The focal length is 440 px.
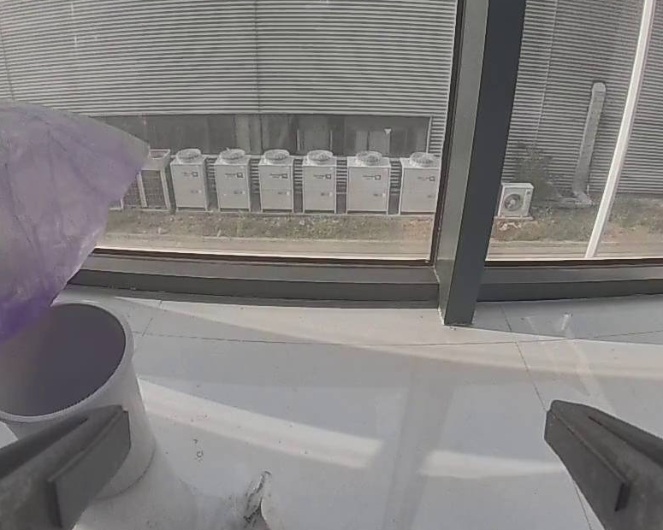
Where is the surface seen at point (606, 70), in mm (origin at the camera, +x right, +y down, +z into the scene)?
(575, -386, 773)

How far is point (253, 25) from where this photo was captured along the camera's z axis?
0.77 metres

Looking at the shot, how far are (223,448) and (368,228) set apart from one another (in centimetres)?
55.8

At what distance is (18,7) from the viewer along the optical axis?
0.73m

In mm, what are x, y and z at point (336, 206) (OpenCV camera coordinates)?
(11, -130, 987)

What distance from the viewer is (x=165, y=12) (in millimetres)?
749

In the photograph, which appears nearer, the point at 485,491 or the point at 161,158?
the point at 485,491

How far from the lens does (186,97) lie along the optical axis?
2.794 ft

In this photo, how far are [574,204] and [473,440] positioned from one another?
589mm

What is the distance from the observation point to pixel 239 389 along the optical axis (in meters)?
0.81

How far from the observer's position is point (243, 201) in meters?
0.99

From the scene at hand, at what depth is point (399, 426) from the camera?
743mm

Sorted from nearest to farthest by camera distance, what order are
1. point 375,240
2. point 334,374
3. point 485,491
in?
point 485,491 < point 334,374 < point 375,240

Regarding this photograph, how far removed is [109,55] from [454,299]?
0.88 m

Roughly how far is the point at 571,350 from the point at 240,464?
0.68m

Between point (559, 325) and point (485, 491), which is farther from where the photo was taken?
point (559, 325)

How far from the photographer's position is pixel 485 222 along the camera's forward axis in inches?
31.76

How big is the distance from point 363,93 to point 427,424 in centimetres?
63.0

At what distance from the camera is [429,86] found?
830mm

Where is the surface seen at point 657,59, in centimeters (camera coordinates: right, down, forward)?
(70.7, -41.7, 75.3)

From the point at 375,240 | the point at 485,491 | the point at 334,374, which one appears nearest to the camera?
the point at 485,491

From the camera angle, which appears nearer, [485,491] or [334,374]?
[485,491]

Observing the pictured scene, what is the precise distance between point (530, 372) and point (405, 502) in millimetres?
372
